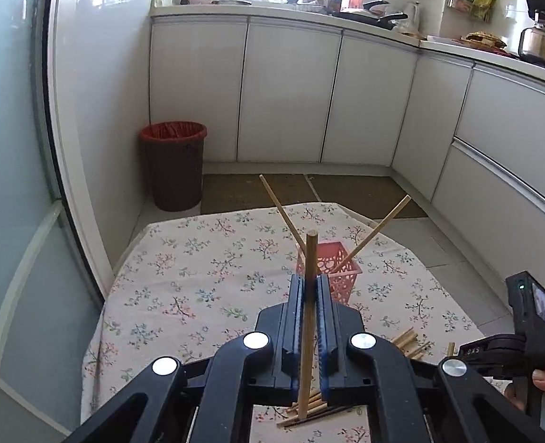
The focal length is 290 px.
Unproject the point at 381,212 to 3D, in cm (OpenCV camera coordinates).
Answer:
(47.6, -4.0, 122.2)

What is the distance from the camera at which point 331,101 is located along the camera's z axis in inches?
47.72

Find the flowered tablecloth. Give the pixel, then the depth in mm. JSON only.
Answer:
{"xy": [198, 263], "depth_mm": 524}

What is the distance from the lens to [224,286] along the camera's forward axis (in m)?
0.484

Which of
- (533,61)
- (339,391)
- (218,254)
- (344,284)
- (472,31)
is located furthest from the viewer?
(472,31)

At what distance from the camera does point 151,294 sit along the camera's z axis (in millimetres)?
454

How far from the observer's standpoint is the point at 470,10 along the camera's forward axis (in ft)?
3.439

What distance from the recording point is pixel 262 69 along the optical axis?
1.093 meters

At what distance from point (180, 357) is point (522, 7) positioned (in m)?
1.985

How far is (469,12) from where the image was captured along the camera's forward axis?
1.063 m

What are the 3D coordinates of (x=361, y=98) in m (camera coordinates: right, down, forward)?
(0.399, -0.568, 1.214)

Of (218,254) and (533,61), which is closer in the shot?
(218,254)

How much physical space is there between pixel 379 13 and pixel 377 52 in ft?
0.981

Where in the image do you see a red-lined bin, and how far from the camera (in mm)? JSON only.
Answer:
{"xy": [173, 163], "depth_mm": 986}

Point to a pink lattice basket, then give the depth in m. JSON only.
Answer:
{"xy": [336, 270], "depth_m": 0.419}

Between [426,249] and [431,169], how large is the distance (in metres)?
0.371

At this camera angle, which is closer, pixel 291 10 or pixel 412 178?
pixel 291 10

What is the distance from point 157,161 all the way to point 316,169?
0.785 metres

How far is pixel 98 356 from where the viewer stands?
33.4cm

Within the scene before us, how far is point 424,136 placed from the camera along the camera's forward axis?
115.1cm

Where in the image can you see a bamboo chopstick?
(308,329)
